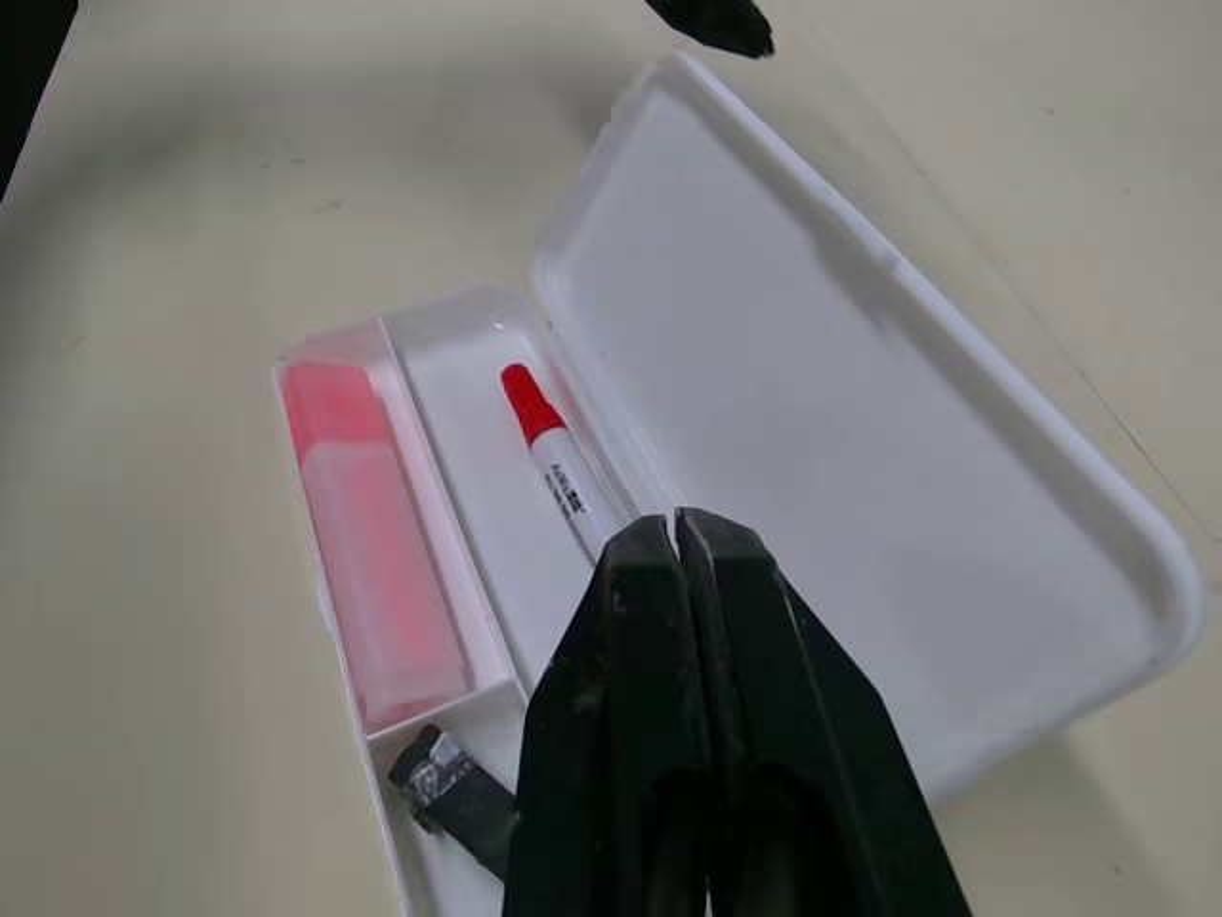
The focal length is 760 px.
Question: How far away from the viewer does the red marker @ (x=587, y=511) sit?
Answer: About 0.213 meters.

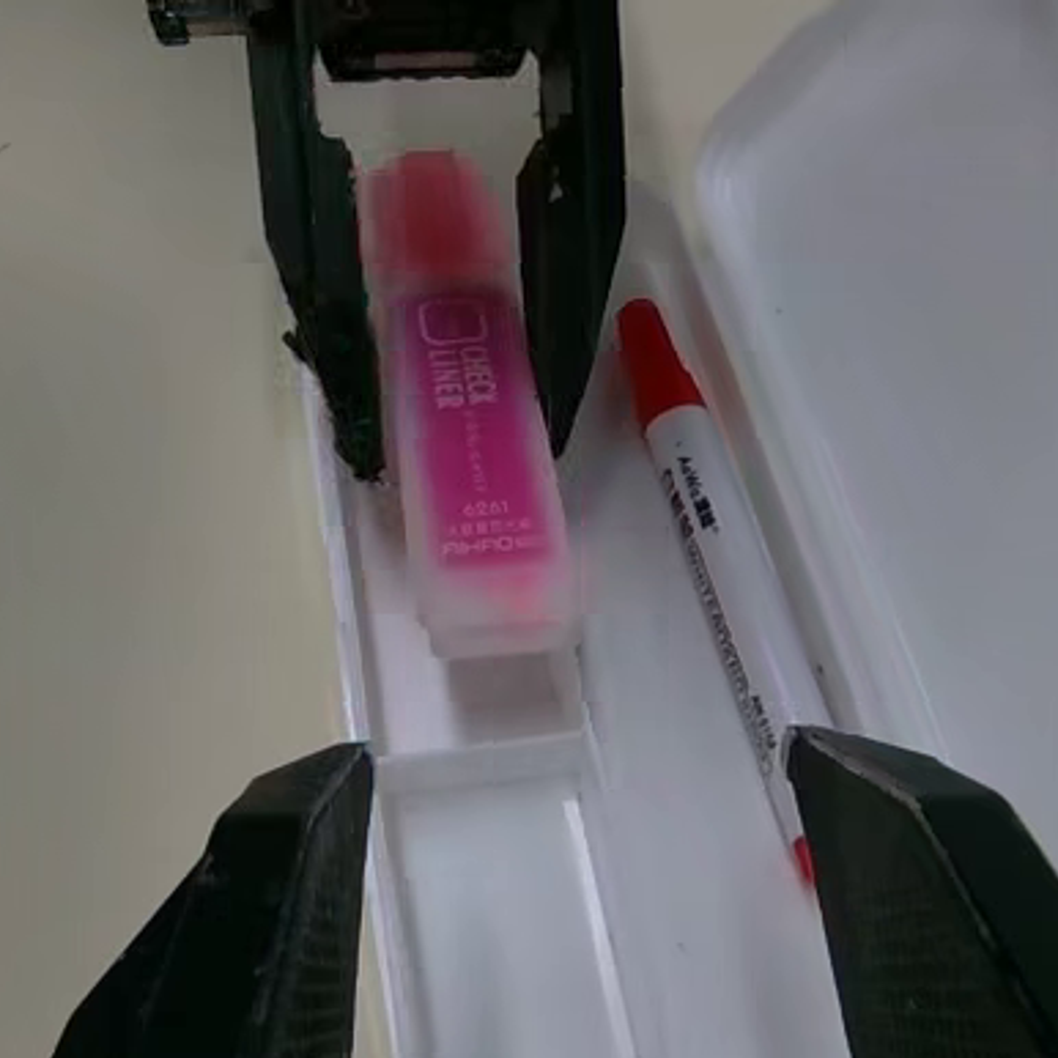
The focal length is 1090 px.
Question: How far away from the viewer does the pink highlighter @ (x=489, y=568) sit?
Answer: About 0.171 meters.

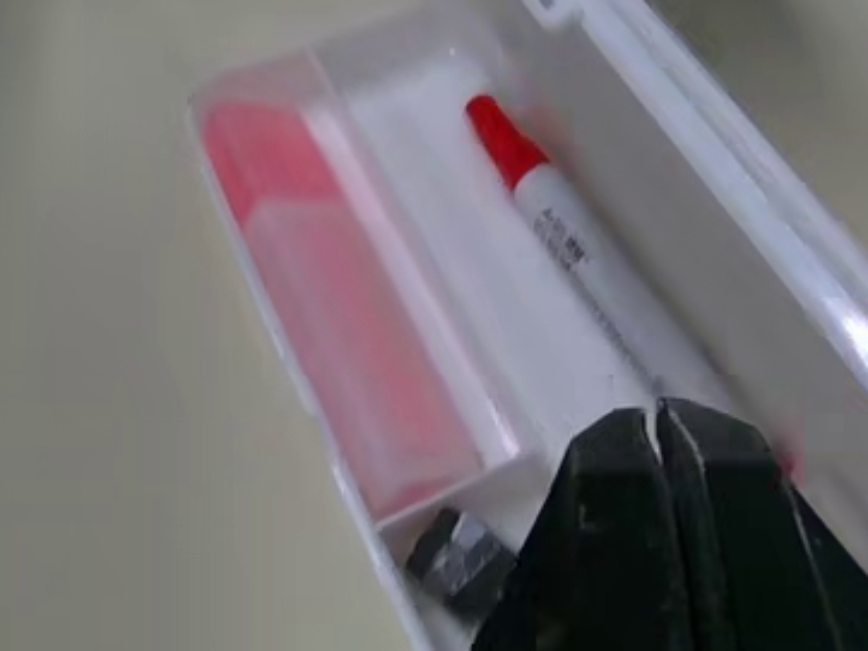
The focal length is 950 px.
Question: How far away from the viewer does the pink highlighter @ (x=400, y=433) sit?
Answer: About 0.210 meters.

